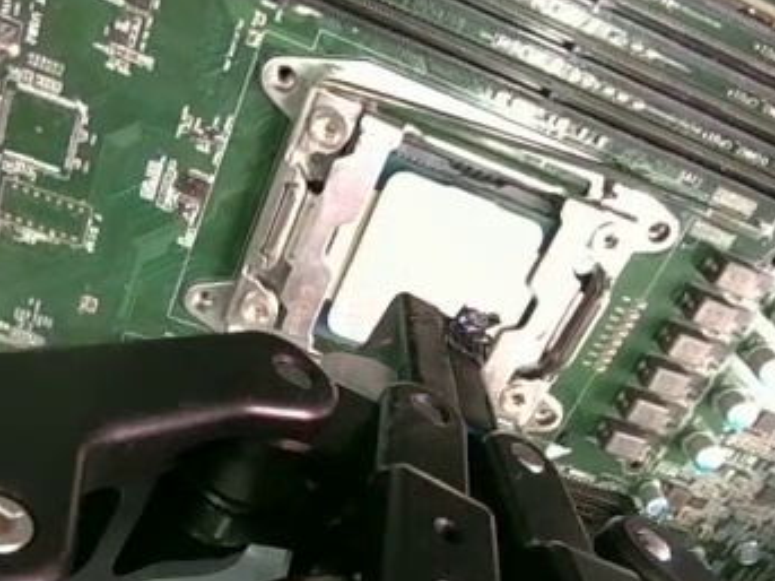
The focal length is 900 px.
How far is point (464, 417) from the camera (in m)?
0.133
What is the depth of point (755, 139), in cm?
19.7
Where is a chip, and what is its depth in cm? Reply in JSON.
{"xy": [448, 247], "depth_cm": 20.3}
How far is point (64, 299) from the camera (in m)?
0.216
